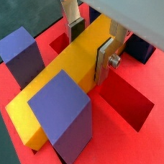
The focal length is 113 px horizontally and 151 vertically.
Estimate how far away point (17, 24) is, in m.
0.276
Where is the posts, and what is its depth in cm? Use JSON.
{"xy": [63, 111], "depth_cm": 6.9}
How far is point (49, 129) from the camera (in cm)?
6.5
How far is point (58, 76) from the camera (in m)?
0.083
